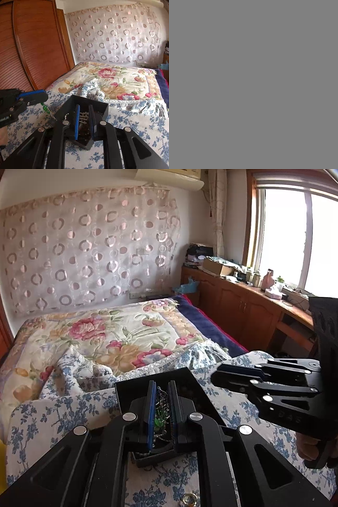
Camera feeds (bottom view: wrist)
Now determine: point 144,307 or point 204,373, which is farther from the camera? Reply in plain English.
Comparing point 204,373 and point 144,307, the more distant object is point 144,307.

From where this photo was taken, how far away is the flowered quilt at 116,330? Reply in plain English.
From where the picture was taken, the flowered quilt at 116,330 is about 991 mm away.

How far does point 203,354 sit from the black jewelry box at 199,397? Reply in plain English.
Point 203,354 lies at a distance from the black jewelry box at 199,397 of about 507 mm.

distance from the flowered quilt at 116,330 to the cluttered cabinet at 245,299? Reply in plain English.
The distance from the flowered quilt at 116,330 to the cluttered cabinet at 245,299 is 1166 mm.

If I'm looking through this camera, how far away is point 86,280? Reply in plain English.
The camera sees point 86,280 at a depth of 1641 mm.

